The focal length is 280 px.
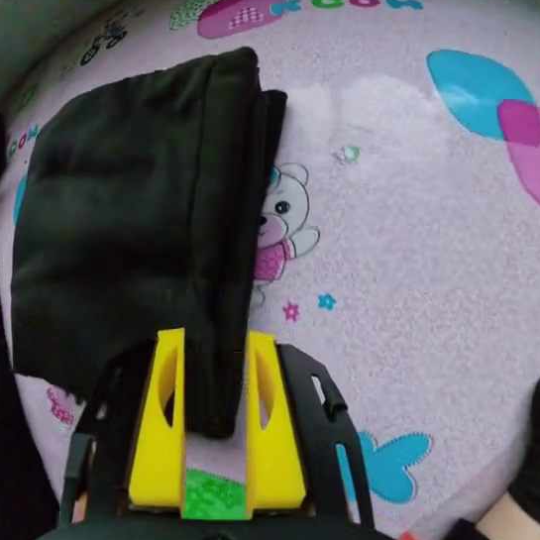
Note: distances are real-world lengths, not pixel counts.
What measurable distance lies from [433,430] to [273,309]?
16.9 cm

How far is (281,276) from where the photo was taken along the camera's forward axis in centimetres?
23.3

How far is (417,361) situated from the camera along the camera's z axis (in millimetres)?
195

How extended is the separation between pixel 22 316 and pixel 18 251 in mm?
69

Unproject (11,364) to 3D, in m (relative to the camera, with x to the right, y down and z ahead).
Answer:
(-0.452, 0.144, 0.326)

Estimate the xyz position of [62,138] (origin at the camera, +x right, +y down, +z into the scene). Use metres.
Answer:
(-0.197, -0.146, 0.217)

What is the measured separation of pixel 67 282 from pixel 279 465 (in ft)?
0.736

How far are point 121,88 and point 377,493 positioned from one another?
0.441 meters

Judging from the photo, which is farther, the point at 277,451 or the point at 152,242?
the point at 152,242

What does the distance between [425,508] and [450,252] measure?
21.9 centimetres

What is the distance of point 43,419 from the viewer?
0.965ft

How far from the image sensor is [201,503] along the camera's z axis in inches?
8.46

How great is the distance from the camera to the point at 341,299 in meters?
0.218

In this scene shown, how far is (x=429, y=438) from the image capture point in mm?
181

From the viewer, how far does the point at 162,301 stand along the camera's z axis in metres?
0.190

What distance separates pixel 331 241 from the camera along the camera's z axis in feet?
0.744

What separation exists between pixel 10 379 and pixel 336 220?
54.7 cm

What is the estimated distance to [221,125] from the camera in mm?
194

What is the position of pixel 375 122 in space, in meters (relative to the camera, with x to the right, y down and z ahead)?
(0.097, -0.135, 0.232)

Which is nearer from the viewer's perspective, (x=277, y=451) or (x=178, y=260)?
(x=277, y=451)
